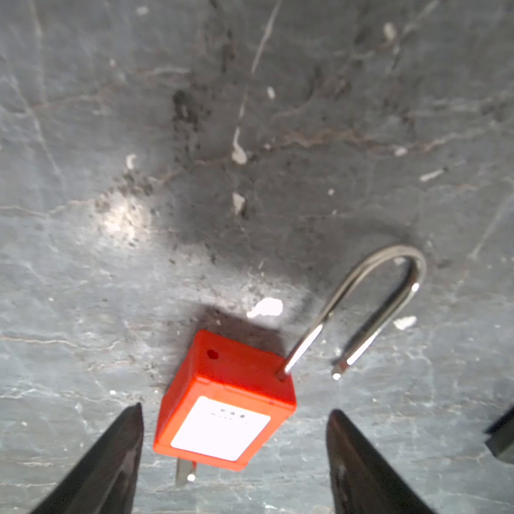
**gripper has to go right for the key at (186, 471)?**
nope

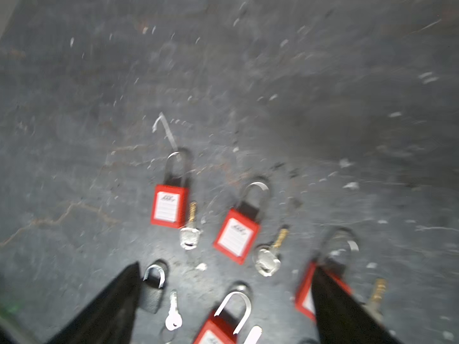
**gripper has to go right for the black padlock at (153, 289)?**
nope

